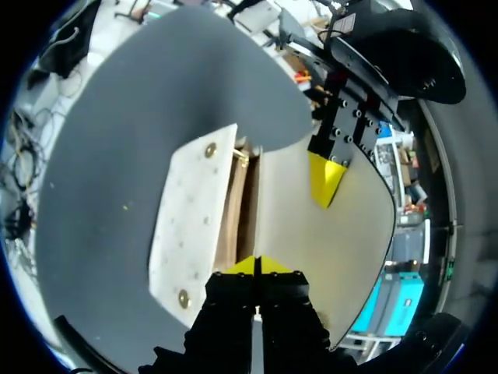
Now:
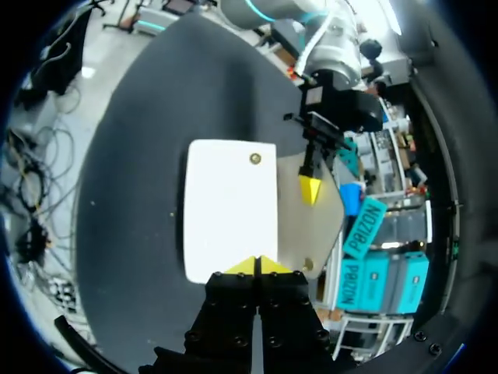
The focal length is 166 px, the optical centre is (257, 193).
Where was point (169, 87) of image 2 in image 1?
[148, 71]
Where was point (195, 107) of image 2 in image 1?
[173, 93]
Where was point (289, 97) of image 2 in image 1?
[287, 96]
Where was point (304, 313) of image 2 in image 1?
on the gripper
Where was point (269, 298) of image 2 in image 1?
on the gripper
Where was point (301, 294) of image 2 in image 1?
on the gripper
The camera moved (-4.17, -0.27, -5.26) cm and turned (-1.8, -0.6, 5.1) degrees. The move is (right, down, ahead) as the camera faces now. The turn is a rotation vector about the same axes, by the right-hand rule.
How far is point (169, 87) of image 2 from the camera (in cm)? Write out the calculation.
Same point in image 1: (148, 71)
Lens distortion: too large to triangulate
Depth ≈ 22.8 cm
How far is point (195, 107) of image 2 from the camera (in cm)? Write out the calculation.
Same point in image 1: (173, 93)
Lens distortion: too large to triangulate
Depth ≈ 27.1 cm
